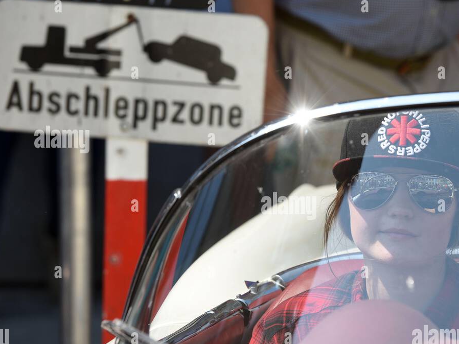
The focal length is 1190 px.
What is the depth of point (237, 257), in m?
1.73
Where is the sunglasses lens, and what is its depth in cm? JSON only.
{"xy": [372, 189], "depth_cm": 159.2}
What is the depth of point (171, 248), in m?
1.65
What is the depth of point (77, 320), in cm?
229.8
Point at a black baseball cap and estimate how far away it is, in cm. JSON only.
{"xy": [408, 145], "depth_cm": 156.5}
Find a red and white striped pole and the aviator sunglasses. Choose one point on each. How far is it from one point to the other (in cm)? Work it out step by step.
Red and white striped pole: pixel (122, 221), depth: about 226.9 cm
Aviator sunglasses: pixel (387, 184), depth: about 158.4 cm
Gap in the image plane: about 44.9 cm
Depth gap = 226.9 - 158.4 = 68.5 cm
Straight-line distance = sqrt(gap in the image plane^2 + depth gap^2) = sqrt(44.9^2 + 68.5^2) = 81.9 cm
